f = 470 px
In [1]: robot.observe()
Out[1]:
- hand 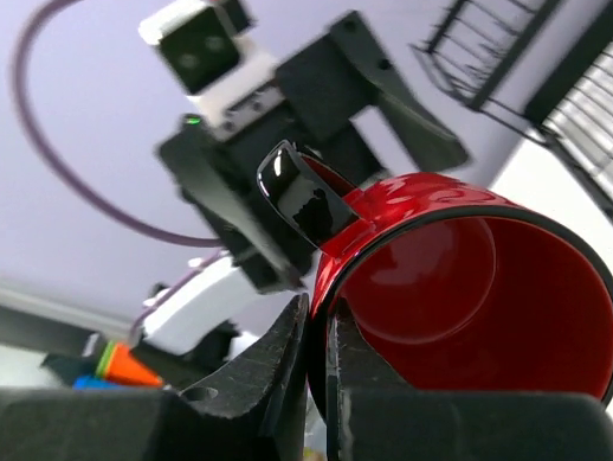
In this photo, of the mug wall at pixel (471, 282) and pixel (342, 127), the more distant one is pixel (342, 127).
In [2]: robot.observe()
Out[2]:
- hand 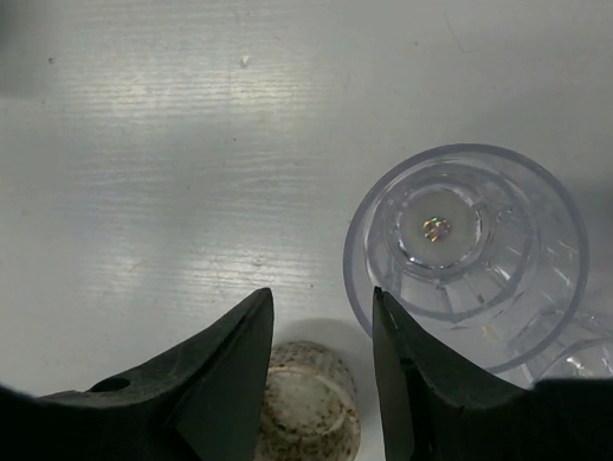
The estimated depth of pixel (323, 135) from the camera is 24.5 cm.
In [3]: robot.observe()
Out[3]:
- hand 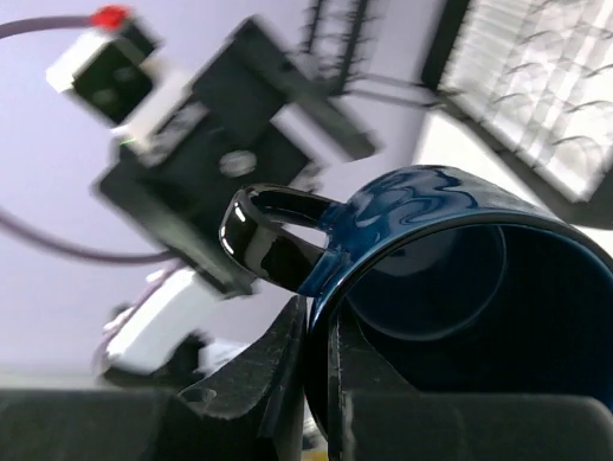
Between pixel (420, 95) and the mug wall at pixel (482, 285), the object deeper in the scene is pixel (420, 95).
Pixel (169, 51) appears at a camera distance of 72.0 cm.
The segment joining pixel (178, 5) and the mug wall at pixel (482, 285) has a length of 66.8 cm.
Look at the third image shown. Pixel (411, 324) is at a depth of 19.4 cm.
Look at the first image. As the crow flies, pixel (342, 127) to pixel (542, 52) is 55.0 cm.
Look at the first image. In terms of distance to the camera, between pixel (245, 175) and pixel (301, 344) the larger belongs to pixel (245, 175).
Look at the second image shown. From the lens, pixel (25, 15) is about 26.3 cm away.
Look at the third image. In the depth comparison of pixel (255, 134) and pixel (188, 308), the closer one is pixel (255, 134).
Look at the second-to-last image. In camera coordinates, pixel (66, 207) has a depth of 27.8 cm.
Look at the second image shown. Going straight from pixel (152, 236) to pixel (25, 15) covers 13.5 cm.
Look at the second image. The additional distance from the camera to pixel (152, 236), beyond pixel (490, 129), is 4.1 cm.
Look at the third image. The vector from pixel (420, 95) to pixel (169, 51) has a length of 41.7 cm.
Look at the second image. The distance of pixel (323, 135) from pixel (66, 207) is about 15.6 cm.
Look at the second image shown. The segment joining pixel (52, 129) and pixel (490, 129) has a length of 23.9 cm.
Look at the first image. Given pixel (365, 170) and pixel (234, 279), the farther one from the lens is pixel (234, 279).
